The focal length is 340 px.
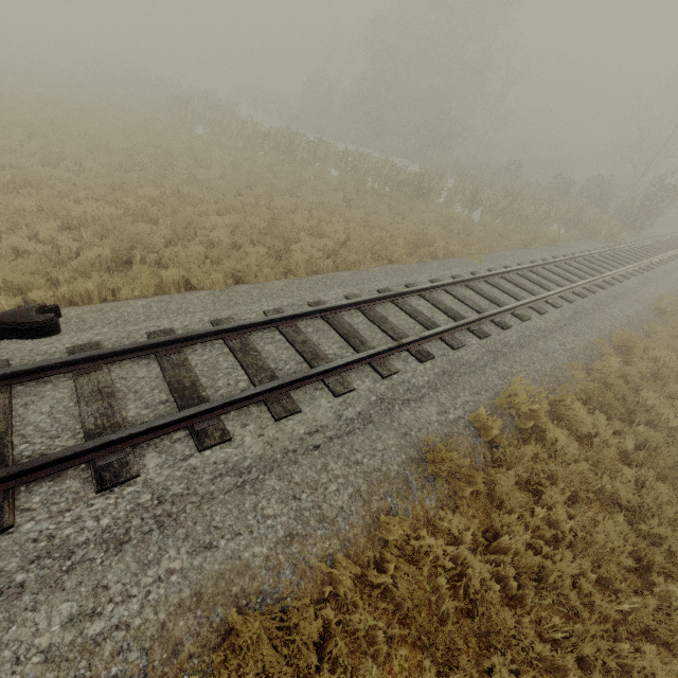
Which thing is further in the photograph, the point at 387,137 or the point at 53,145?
the point at 387,137

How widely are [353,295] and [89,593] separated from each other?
6482mm

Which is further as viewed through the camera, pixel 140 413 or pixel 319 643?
pixel 140 413

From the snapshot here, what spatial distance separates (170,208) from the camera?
1055cm

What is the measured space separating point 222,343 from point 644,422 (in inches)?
348

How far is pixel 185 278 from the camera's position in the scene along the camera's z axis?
785 centimetres

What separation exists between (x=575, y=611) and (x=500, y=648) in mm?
1140

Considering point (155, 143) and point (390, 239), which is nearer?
point (390, 239)

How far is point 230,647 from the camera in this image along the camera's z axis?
304 cm

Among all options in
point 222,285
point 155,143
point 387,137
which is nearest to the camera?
point 222,285

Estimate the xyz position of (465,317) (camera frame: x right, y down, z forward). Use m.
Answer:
(3.09, -0.53, 8.28)

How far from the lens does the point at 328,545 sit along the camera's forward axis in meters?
3.84

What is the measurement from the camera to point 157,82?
3103cm

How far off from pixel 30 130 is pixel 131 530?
18.2 meters

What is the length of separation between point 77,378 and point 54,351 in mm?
784

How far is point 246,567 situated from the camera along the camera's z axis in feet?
11.3

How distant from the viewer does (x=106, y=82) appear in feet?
94.6

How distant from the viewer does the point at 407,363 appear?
6387mm

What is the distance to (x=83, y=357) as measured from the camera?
4.60 metres

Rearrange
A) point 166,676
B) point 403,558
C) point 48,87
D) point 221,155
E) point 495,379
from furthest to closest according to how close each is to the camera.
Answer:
point 48,87
point 221,155
point 495,379
point 403,558
point 166,676
